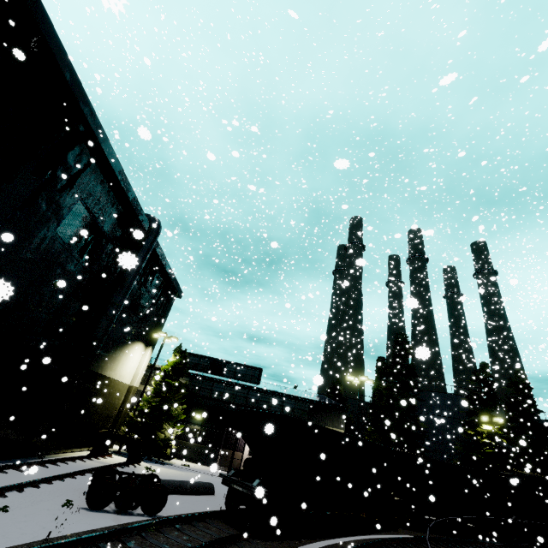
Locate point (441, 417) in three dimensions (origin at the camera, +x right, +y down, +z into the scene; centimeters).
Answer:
(2255, 1932, 3691)

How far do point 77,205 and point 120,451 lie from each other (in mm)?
19708

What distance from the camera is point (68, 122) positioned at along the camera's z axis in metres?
13.0

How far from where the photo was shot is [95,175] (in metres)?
16.3

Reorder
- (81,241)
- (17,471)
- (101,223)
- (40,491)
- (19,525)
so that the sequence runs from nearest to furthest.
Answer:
(19,525) < (40,491) < (17,471) < (81,241) < (101,223)

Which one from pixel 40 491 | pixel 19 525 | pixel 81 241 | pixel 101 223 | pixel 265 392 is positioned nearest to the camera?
pixel 19 525

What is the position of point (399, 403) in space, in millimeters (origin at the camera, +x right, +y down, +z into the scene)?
(16081, 16629, 35125)

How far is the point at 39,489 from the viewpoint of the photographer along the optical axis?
1041cm

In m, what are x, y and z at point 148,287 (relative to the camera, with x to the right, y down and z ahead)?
(-11.72, 1.24, 25.59)

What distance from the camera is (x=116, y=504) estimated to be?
1017 cm

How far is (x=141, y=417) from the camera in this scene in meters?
23.9

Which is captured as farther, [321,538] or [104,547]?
[321,538]

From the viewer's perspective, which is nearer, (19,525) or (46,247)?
(19,525)

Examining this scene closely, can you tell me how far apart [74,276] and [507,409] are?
48.3 metres

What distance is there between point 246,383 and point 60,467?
1945cm

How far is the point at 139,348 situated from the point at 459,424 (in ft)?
133

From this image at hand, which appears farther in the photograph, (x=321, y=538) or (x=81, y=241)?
(x=81, y=241)

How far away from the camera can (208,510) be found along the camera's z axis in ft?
42.3

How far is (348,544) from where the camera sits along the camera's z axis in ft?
40.9

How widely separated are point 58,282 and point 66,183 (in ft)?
39.3

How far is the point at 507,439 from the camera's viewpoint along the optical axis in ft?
108

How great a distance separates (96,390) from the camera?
20.8m

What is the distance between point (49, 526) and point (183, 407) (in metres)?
18.5
